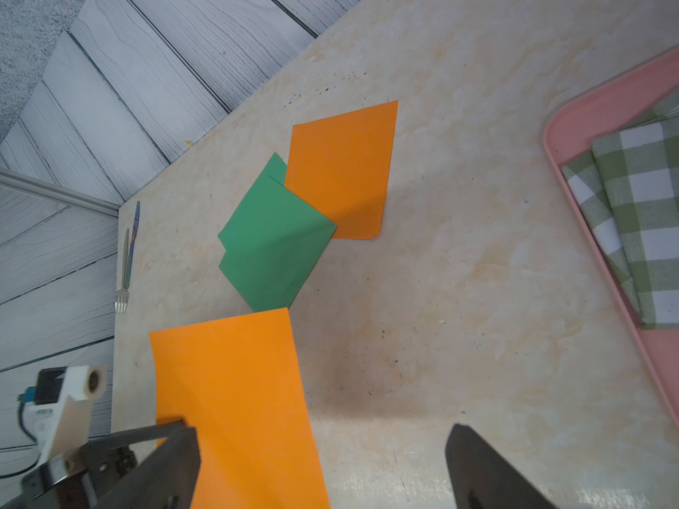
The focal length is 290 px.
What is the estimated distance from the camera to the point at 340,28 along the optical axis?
19.29 inches

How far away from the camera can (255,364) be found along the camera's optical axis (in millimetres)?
226

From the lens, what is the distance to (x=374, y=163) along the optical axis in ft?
1.36

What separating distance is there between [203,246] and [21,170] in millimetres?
518

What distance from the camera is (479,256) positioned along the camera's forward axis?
1.071ft

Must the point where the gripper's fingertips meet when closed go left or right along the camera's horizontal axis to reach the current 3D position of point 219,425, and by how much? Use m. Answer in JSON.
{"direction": "left", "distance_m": 0.103}

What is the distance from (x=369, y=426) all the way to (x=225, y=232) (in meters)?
0.40

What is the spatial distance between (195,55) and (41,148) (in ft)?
1.40

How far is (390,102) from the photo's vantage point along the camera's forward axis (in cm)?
41.8

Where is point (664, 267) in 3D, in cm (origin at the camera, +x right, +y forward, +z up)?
(26.6, 24.7, -1.0)

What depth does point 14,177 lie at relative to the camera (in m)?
0.60

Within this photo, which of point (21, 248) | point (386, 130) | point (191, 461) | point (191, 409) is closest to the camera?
point (191, 461)

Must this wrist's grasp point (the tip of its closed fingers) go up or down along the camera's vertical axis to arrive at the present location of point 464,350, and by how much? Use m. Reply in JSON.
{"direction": "down", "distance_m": 0.044}

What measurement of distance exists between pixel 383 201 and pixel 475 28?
0.746ft

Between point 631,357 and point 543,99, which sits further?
point 543,99

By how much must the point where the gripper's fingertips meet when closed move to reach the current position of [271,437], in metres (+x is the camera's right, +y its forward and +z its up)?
(-0.052, 0.131, -0.085)

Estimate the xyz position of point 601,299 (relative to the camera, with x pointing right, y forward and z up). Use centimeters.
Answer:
(23.9, 27.2, -3.9)

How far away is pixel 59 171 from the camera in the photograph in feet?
2.18

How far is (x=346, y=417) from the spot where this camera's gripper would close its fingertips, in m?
0.30

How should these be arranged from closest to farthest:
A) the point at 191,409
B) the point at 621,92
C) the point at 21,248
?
the point at 191,409
the point at 621,92
the point at 21,248

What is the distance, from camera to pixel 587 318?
0.27 m

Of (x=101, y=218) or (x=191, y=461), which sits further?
(x=101, y=218)

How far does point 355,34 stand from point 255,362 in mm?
488

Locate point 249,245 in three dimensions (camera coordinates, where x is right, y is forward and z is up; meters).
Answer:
(-0.162, 0.503, 0.013)

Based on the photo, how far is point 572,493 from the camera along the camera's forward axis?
0.25 metres

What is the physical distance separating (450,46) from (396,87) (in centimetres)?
7.8

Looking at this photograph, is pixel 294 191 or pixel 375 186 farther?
pixel 294 191
